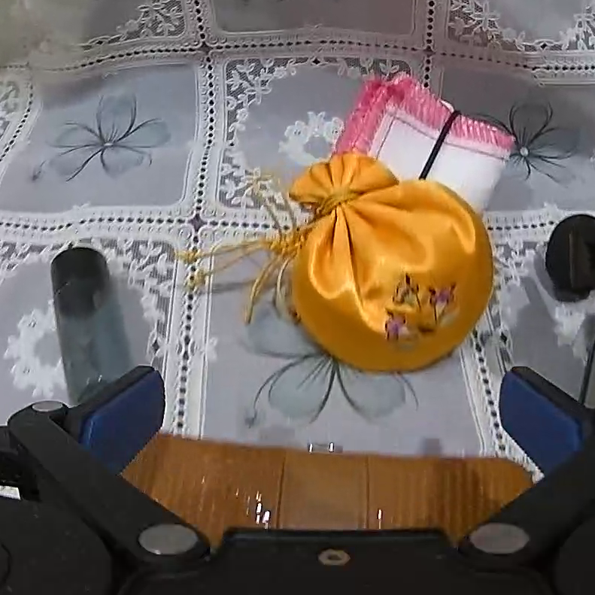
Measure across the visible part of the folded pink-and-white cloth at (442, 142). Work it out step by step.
Actual span ~ 7.3 cm
Opposite edges: (354, 106), (501, 167)
Span in the image = sqrt((501 - 354)**2 + (167 - 106)**2) = 159 px
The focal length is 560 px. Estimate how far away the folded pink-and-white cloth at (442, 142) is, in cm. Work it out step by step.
Depth = focal length * actual span / span in the image = 560 * 7.3 / 159 = 25.7 cm
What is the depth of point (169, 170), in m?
0.289
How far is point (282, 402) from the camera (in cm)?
21.5
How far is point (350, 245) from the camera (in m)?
0.214
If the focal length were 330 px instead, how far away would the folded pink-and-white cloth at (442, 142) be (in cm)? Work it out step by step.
Depth = focal length * actual span / span in the image = 330 * 7.3 / 159 = 15.2 cm
